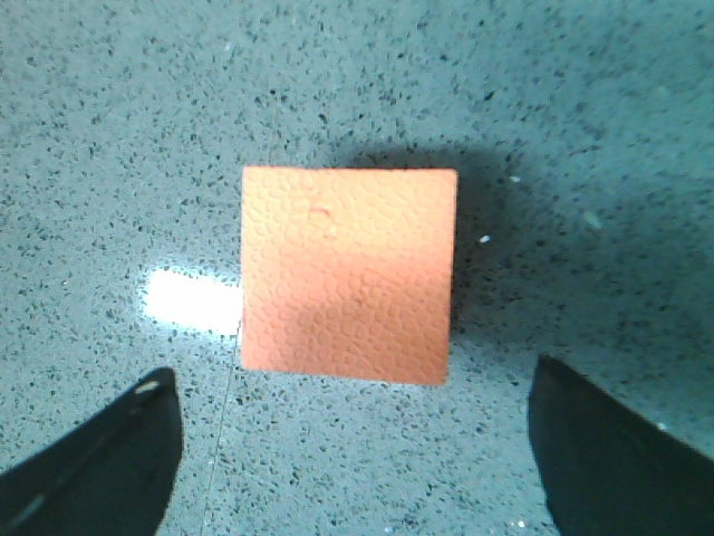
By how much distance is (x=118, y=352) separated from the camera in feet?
0.771

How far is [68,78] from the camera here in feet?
0.758

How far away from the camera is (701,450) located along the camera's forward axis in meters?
0.200

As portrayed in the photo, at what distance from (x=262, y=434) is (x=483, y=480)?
8.9 cm

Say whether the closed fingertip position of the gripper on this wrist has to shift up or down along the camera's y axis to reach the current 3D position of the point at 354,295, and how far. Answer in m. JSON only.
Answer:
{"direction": "up", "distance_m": 0.021}

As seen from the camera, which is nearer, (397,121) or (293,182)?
(293,182)

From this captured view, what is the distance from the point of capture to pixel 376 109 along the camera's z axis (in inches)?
8.29

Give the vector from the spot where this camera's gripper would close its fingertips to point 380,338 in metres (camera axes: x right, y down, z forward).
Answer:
(0.005, -0.008, 0.037)

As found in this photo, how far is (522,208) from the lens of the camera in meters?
0.204

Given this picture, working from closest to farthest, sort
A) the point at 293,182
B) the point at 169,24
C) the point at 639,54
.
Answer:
1. the point at 293,182
2. the point at 639,54
3. the point at 169,24

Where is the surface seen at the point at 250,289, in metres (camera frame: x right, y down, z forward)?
(-0.030, 0.010, 0.159)

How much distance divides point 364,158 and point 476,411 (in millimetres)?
107

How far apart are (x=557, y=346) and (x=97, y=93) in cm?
20.9

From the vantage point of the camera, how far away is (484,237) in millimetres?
207

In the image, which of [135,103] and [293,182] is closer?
[293,182]

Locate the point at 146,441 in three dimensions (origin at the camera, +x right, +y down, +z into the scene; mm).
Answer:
(-33, 30, 89)

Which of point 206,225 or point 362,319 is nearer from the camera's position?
point 362,319

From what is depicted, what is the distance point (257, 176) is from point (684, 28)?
0.513ft

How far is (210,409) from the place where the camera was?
23.0 cm

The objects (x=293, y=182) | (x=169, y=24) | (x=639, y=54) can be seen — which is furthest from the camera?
(x=169, y=24)

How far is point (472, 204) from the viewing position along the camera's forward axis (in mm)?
207

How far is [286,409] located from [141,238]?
9.3 centimetres

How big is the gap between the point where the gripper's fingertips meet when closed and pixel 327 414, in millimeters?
111

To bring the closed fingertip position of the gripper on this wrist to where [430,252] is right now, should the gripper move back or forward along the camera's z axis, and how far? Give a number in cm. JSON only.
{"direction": "forward", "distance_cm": 3.4}

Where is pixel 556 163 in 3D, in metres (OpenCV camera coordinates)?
(0.074, -0.033, 0.201)

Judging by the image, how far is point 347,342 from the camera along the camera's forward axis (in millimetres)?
155

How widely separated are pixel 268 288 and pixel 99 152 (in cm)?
12.1
